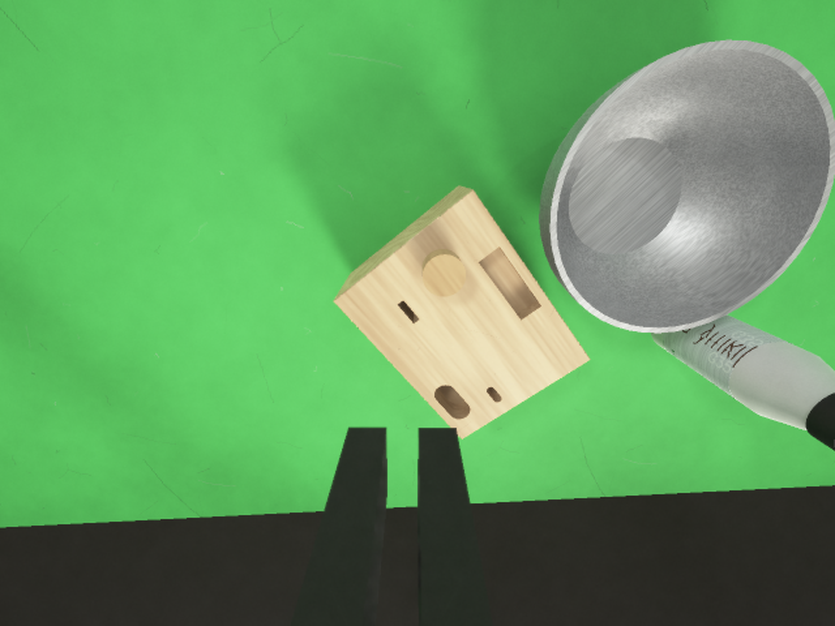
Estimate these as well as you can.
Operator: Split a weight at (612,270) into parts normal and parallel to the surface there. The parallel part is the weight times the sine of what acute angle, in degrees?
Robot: 42°
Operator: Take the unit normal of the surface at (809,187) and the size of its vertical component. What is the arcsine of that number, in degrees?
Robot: 2°
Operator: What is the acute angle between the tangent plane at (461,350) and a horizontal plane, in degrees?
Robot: 0°
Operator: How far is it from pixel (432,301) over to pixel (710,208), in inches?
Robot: 8 inches
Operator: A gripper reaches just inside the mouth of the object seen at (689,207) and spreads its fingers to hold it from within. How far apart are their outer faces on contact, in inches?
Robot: 5 inches
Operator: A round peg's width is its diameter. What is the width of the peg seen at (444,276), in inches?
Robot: 1 inch
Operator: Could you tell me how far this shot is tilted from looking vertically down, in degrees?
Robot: 21°
